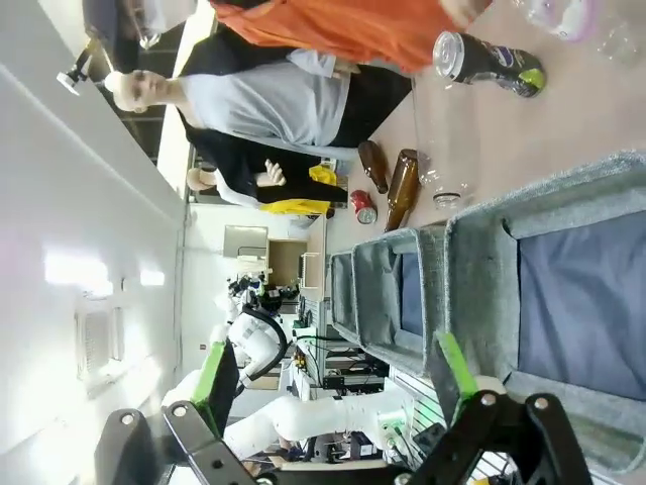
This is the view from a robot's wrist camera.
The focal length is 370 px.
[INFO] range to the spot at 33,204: 1.81 m
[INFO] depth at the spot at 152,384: 4.07 m
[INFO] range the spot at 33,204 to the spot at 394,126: 2.24 m
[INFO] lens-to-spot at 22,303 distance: 1.68 m
